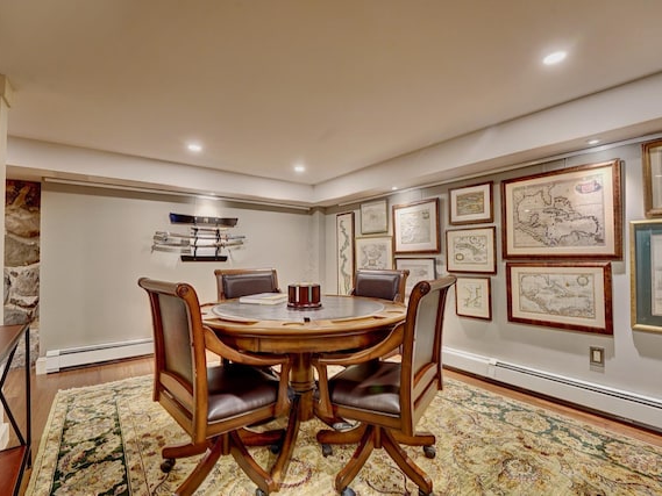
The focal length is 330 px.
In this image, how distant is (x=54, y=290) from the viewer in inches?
133

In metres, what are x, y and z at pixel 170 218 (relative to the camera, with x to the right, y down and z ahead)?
(-1.94, -0.35, 4.01)

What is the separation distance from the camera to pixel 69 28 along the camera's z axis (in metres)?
1.57

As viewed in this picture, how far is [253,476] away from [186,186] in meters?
3.17

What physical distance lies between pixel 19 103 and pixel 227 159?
1709 mm

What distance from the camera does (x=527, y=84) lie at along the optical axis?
2.12 meters

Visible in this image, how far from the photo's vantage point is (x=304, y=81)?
81.7 inches

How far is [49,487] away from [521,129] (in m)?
3.69

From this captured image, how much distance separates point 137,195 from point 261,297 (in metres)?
2.38

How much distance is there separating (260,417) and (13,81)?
2.49 meters

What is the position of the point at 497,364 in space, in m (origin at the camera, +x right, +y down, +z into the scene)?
(1.51, 1.06, 3.07)

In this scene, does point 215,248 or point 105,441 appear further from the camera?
point 215,248

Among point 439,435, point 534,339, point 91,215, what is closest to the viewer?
point 439,435

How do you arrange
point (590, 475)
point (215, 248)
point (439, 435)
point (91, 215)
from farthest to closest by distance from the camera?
point (215, 248) > point (91, 215) > point (439, 435) > point (590, 475)

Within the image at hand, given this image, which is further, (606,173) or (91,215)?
(91,215)

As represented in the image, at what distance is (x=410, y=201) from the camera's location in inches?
155

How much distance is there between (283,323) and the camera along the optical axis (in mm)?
1694

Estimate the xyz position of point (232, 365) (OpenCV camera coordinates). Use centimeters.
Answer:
(-58, 68, 194)

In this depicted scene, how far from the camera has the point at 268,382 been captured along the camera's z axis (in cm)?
162

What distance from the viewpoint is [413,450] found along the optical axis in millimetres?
1953

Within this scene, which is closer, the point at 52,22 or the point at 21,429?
the point at 52,22

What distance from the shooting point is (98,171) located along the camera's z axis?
130 inches

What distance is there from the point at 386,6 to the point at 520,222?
7.28 ft
